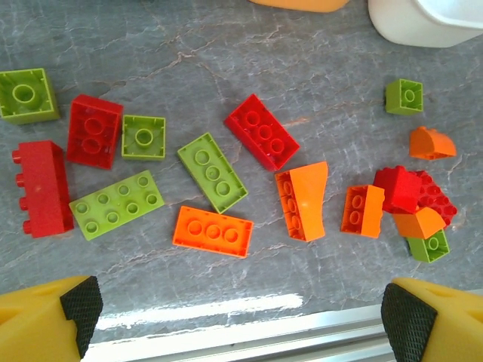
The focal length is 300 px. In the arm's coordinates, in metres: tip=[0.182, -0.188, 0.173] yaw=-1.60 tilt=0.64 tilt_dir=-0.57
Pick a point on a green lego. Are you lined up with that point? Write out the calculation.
Green lego: at (201, 156)
Spot straight below the gripper: (175, 240)
Offset right in the image ~ 0.022 m
Offset up in the image ~ 0.071 m
Image right, in the arm's axes = (cos(yaw), sin(yaw)) = (cos(-1.60), sin(-1.60)) = (-0.029, -1.000)
Image up, in the arm's axes = (-sin(yaw), cos(yaw)) = (1.000, -0.029)
Move = offset right * image right + offset up * image up = 0.022 * (-0.029, -1.000) + 0.071 * (1.000, -0.029) = (0.070, -0.024) m
New position = tip + move = (0.182, -0.188) + (0.070, -0.024) = (0.252, -0.212) m
Length of the move = sqrt(0.070**2 + (-0.024)**2) = 0.074 m
Lined up (within 0.02 m)? 0.074 >= 0.02, so no
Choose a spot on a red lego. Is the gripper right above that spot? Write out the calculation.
Red lego: at (252, 122)
Spot straight below the gripper: (175, 240)
Offset right in the image ~ 0.065 m
Offset up in the image ~ 0.101 m
Image right, in the arm's axes = (cos(yaw), sin(yaw)) = (cos(-1.60), sin(-1.60)) = (-0.029, -1.000)
Image up, in the arm's axes = (-sin(yaw), cos(yaw)) = (1.000, -0.029)
Move = offset right * image right + offset up * image up = 0.065 * (-0.029, -1.000) + 0.101 * (1.000, -0.029) = (0.099, -0.068) m
New position = tip + move = (0.182, -0.188) + (0.099, -0.068) = (0.281, -0.256) m
Length of the move = sqrt(0.099**2 + (-0.068)**2) = 0.120 m
Lined up (within 0.02 m)? 0.120 >= 0.02, so no
